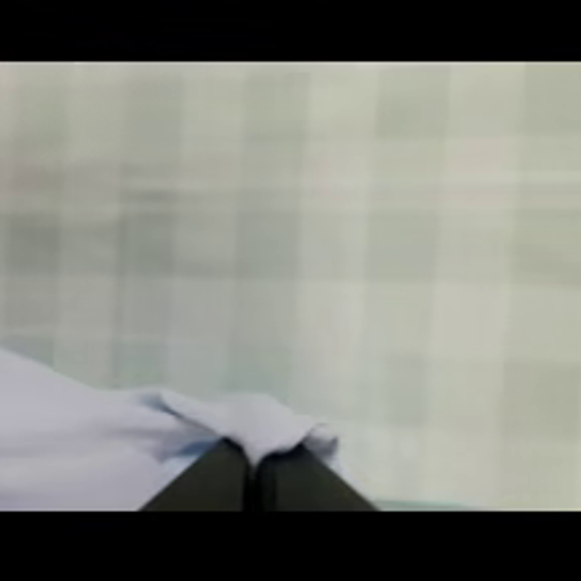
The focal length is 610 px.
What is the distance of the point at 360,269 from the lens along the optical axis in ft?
1.197

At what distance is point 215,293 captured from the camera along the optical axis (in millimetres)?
378

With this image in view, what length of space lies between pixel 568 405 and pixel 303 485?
0.249 metres

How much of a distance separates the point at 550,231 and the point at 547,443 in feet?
0.380

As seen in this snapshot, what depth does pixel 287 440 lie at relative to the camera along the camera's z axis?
175 millimetres

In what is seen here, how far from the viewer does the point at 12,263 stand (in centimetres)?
40.2

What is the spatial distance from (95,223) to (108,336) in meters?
0.074

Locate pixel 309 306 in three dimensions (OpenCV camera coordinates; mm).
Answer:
(11, 10, 369)

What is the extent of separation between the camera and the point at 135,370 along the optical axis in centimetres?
38.4

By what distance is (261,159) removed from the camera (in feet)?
1.238

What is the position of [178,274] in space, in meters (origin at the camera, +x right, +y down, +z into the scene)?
(-0.071, -0.010, 0.383)

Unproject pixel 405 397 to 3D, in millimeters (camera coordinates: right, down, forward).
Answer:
(66, 62, 357)

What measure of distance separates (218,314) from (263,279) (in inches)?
1.41

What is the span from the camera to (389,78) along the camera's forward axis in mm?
366

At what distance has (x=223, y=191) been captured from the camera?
0.380 metres

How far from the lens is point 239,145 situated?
38.0 centimetres

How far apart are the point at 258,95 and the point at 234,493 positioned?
29.1cm

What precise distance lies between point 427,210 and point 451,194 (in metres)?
0.016
